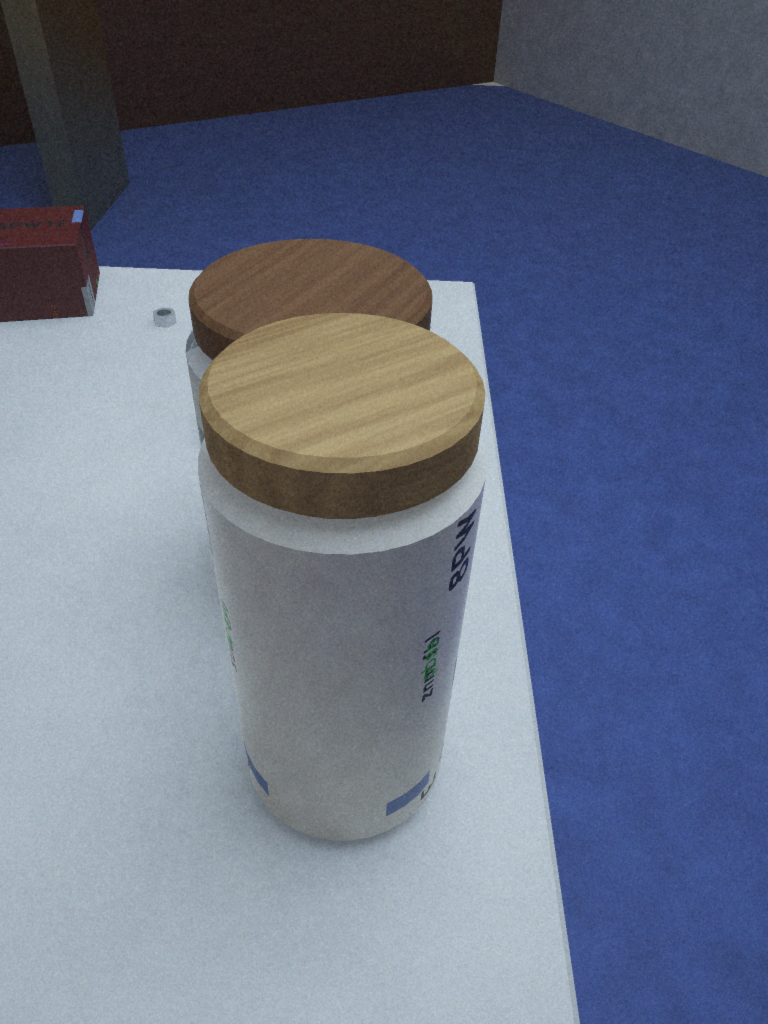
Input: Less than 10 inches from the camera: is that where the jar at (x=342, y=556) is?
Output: yes
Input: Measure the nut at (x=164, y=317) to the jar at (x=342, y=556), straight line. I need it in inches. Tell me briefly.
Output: Approximately 14.4 inches.
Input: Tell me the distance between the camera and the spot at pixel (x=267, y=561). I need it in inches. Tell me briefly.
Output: Maybe 5.9 inches.
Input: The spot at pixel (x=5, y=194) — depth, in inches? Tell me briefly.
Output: Looks like 108.3 inches.
